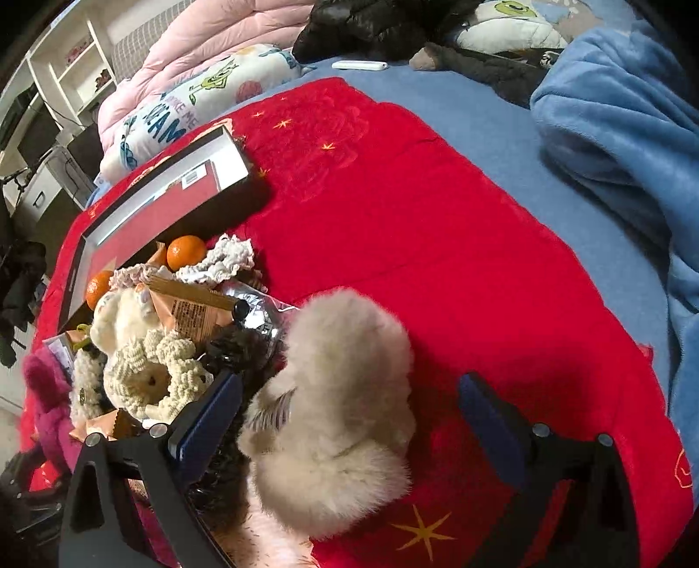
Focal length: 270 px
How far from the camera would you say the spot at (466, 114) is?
Approximately 30.0 centimeters.
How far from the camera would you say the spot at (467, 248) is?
Approximately 16.2 centimeters.
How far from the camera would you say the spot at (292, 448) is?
Approximately 7.9 centimeters.
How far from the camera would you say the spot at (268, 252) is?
Approximately 20.1 centimeters.
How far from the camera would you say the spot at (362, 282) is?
Approximately 16.6 centimeters.
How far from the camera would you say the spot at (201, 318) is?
Approximately 13.7 centimeters.
